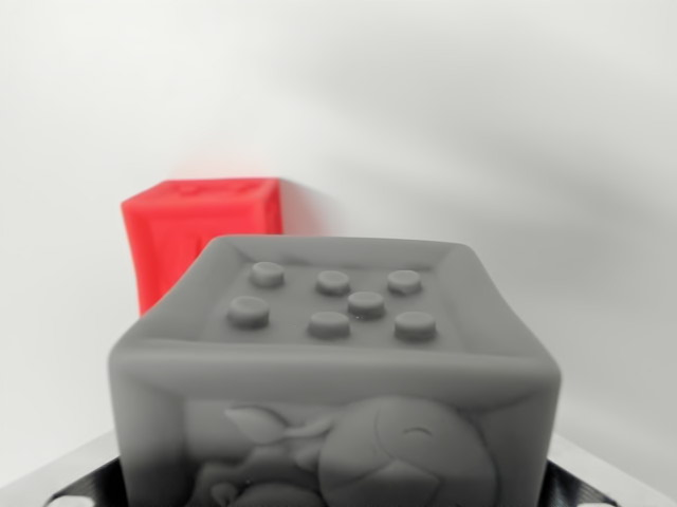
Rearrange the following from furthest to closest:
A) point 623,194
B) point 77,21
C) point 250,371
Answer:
point 623,194
point 77,21
point 250,371

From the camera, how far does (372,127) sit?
24.8 cm

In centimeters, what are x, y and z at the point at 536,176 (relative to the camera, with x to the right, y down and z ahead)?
(9.0, -3.7, 25.5)

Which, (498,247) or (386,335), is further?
(498,247)

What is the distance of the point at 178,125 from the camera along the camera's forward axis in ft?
0.813

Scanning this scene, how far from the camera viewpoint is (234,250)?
0.104 metres

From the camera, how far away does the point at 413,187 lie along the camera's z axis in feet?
0.840

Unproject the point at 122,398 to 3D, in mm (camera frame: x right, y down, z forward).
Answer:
(-29, 19, 71)

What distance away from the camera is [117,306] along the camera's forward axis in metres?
0.272

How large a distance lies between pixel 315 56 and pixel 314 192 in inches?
2.41

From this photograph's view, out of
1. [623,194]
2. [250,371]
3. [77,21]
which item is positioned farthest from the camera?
[623,194]

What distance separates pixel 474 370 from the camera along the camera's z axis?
70 mm

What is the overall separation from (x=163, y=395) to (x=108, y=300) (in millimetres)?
223

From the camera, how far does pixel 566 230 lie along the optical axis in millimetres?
262

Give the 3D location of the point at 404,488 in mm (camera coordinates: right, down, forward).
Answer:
(8, 31, 72)

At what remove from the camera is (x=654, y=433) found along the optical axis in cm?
29.3

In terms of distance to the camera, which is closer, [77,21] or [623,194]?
[77,21]

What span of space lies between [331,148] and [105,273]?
0.128 metres

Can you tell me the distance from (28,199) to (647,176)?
29.4 centimetres

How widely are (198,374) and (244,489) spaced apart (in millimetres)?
19

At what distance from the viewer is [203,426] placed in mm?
71

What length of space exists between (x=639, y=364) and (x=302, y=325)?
0.859ft
